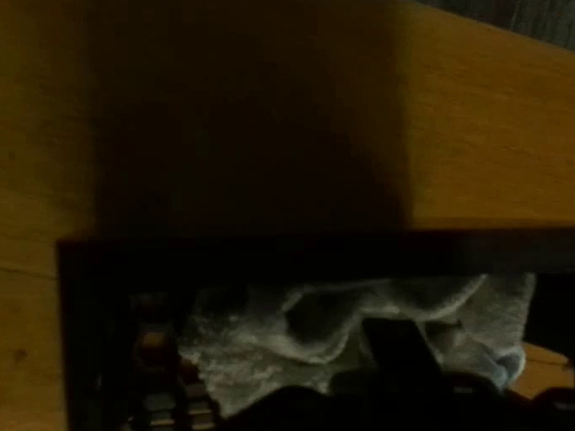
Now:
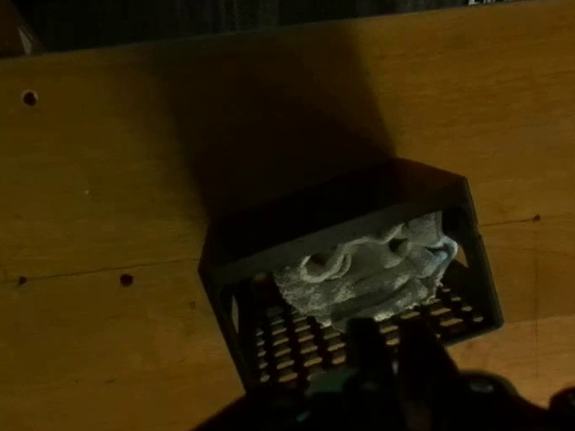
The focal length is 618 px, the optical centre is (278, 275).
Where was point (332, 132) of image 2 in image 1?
[332, 149]
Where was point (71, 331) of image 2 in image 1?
out of view
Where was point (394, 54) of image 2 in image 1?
[448, 70]
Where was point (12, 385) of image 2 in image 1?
out of view
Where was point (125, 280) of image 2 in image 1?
out of view
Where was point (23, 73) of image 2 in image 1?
out of view
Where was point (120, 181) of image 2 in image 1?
out of view
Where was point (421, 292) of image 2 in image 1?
out of view
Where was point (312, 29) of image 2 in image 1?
out of view
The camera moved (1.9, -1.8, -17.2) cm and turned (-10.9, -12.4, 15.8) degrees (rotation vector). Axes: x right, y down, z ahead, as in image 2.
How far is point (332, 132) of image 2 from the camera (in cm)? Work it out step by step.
Match in image 1: (332, 149)
Lens distortion: small
Corrected for the turn = (332, 149) rotated by (10.9, 12.4, -15.8) degrees = (420, -17)
Parallax in y = -17 − 132 = -149 px
Pixels from centre = -17 − 275 = -292 px
Depth = (focal length × move down − pixels from centre × move ahead) ÷ parallax = (618 × (-1.8) − (-292) × (-17.2)) ÷ (-149) = (-1112.4 − 5022.4) ÷ (-149) = -6134.8 ÷ (-149) = 41.2 cm
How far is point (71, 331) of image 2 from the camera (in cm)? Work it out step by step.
Match in image 1: out of view, so can't triangulate
Depth by eye ≈ 43.6 cm
